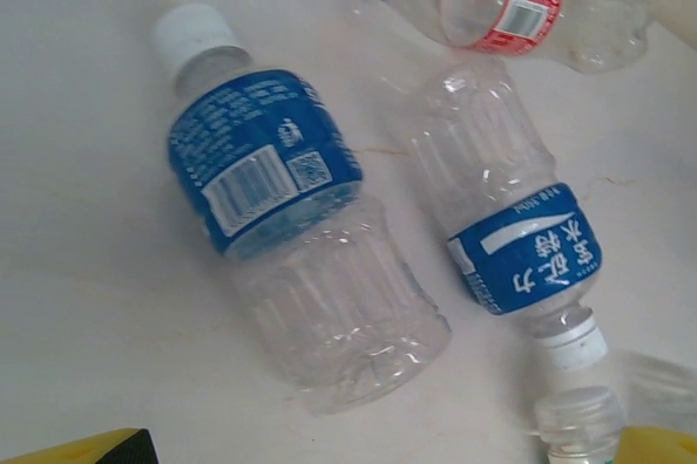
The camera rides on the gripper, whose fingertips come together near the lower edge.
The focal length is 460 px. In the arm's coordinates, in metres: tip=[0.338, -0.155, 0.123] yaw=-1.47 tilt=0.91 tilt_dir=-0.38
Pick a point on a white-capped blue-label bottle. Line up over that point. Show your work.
White-capped blue-label bottle: pixel (292, 233)
Spot straight below the gripper: (246, 445)
Error right in the image: about -0.003 m
Error up in the image: about 0.069 m
Image right, in the arm's axes = (cos(yaw), sin(yaw)) = (cos(-1.47), sin(-1.47)) = (0.101, -0.995)
Image up, in the arm's axes = (-sin(yaw), cos(yaw)) = (0.995, 0.101)
Move = error right * image right + error up * image up = -0.003 * (0.101, -0.995) + 0.069 * (0.995, 0.101) = (0.068, 0.010) m
Goal = tip + move = (0.338, -0.155) + (0.068, 0.010) = (0.406, -0.145) m
Length of the move = sqrt(0.068^2 + 0.010^2) = 0.069 m
Already lined up (within 0.02 m)? 0.069 >= 0.02, so no
